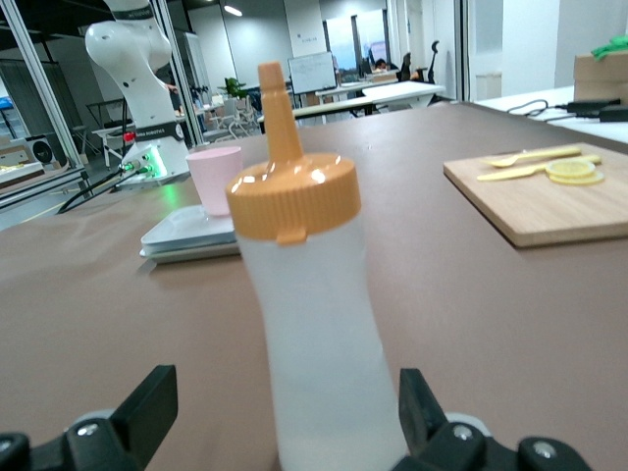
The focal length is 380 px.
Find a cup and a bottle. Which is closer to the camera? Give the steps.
Cup: at (214, 166), depth ≈ 48.9 cm
Bottle: at (292, 203), depth ≈ 12.8 cm
Compare the depths: 12.8 < 48.9
Closer: bottle
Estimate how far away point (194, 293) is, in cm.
40.4
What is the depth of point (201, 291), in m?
0.404
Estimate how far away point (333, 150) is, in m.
1.022
